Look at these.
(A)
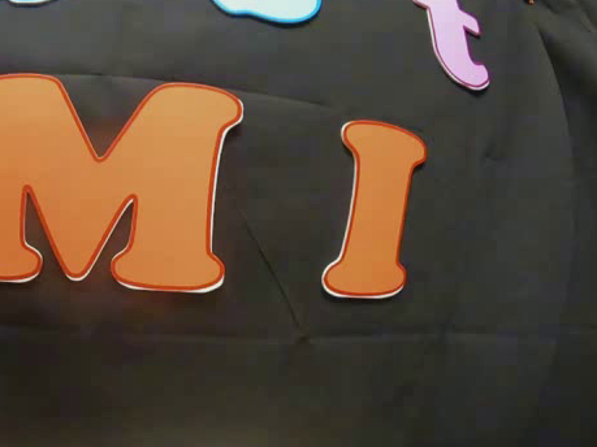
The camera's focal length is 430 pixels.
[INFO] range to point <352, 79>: 25 inches
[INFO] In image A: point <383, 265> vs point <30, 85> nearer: Point <30, 85>
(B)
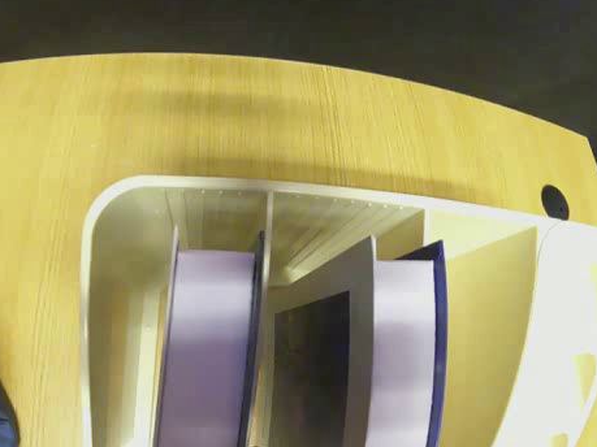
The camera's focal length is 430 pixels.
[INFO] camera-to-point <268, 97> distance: 18 inches
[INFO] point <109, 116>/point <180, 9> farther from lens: Point <109, 116>
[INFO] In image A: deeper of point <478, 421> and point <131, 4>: Point <478, 421>
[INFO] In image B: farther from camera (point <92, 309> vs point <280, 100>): Point <280, 100>
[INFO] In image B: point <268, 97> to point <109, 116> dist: 7 inches
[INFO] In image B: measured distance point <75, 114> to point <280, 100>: 9 inches
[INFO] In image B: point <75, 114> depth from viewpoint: 15 inches
